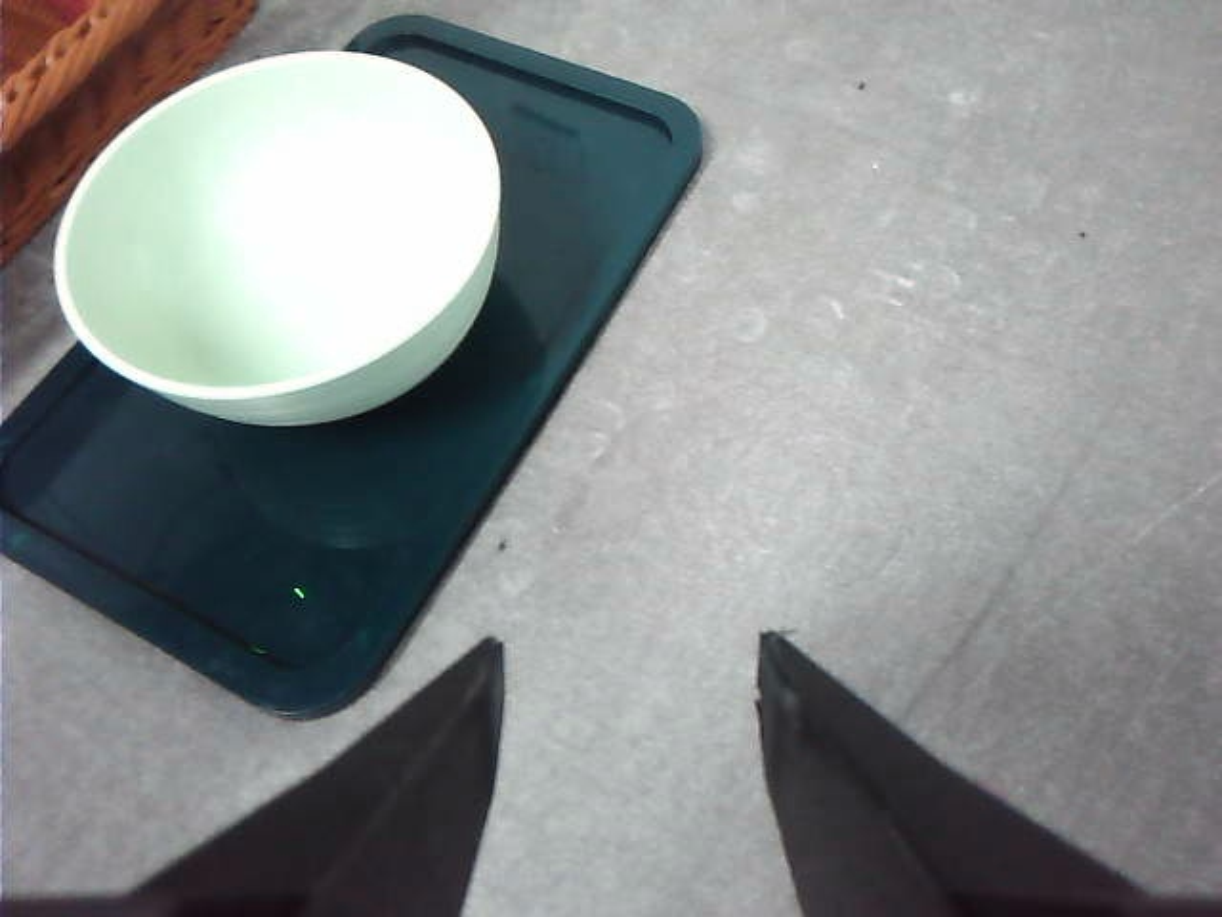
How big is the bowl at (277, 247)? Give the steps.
Physical span ≈ 12.7 cm
Opposite edges: (58, 238), (497, 238)
Span in the image = 497 - 58 = 439 px
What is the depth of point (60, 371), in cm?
30.9
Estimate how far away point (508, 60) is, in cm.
36.5
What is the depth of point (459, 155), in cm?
28.3
